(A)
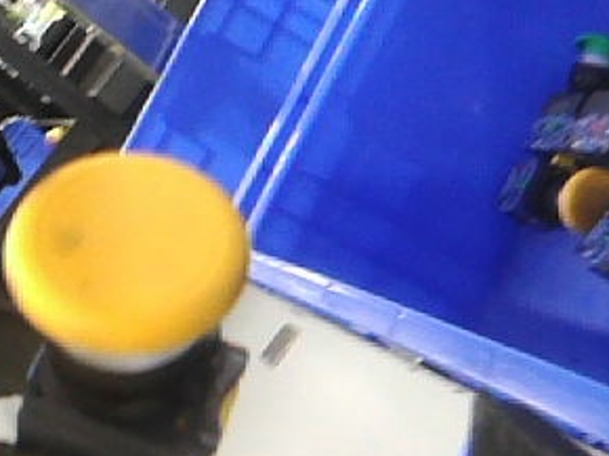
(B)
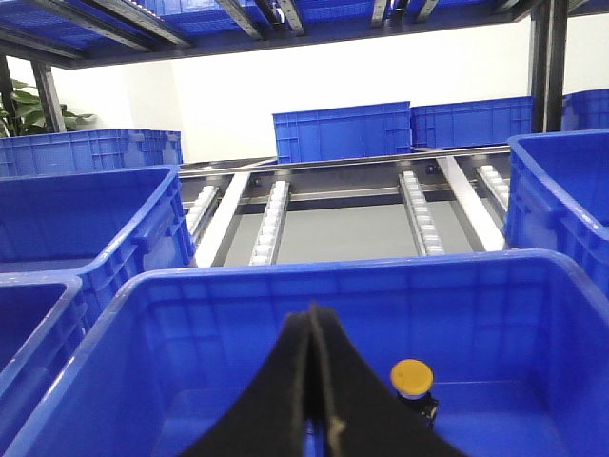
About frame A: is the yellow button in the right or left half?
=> left
